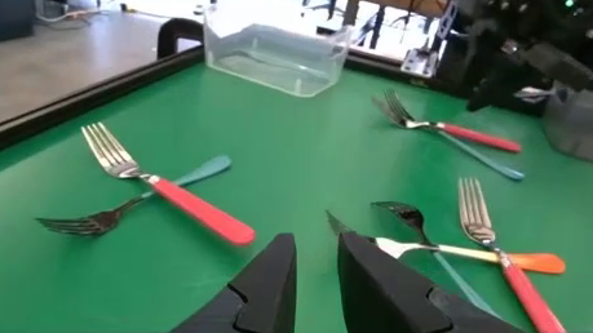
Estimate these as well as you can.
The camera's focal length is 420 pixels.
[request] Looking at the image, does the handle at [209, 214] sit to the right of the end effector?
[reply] no
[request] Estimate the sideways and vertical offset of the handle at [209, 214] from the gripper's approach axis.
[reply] Left by 60 mm / down by 71 mm.
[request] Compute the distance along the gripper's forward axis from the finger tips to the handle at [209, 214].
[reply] 178 mm.
